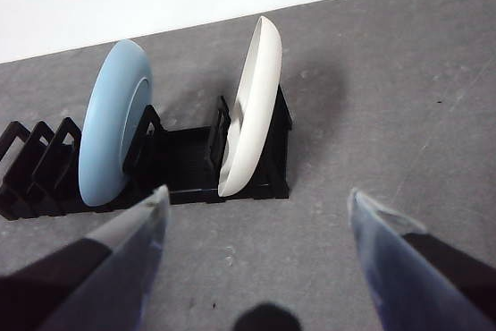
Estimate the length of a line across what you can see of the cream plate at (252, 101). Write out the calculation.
Real size ≈ 17.4 cm
Edges: (229, 196), (275, 27)
Size in the image = sqrt((275 - 229)^2 + (196 - 27)^2) = 175 px
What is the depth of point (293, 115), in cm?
55.1
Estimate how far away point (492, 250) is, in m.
0.36
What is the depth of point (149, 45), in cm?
78.4
